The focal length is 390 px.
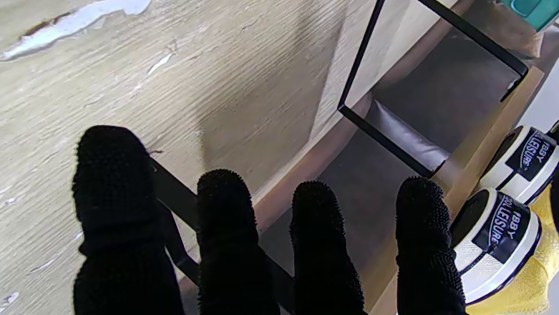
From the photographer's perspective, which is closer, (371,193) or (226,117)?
(226,117)

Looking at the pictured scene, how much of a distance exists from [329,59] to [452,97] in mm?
316

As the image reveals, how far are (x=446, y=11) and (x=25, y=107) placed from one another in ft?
1.078

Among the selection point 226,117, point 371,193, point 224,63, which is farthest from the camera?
point 371,193

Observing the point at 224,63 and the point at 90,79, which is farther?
the point at 224,63

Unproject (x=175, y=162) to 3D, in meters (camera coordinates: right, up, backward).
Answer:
(-0.068, -0.004, -0.269)

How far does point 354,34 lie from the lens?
39.2cm

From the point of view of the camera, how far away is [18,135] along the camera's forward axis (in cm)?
15.6

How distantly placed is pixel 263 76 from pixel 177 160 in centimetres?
8.6

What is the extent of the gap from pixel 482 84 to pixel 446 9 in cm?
33.0

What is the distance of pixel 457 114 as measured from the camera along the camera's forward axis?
58.5cm

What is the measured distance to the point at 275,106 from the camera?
350mm

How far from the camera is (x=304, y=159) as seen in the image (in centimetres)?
54.0

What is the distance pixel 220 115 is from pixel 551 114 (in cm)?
57.1

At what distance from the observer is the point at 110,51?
165 millimetres

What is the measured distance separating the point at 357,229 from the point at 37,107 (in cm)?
41.7

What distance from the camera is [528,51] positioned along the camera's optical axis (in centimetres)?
63.7

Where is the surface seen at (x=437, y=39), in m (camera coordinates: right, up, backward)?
(0.269, 0.200, -0.647)

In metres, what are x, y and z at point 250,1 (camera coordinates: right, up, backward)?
(-0.015, 0.084, -0.217)

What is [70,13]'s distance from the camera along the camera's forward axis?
14.1 centimetres

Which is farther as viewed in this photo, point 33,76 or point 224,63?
point 224,63

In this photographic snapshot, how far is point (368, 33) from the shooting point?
0.415m

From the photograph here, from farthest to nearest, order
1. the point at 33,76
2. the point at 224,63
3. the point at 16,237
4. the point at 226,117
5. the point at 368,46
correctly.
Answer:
the point at 368,46, the point at 226,117, the point at 224,63, the point at 16,237, the point at 33,76
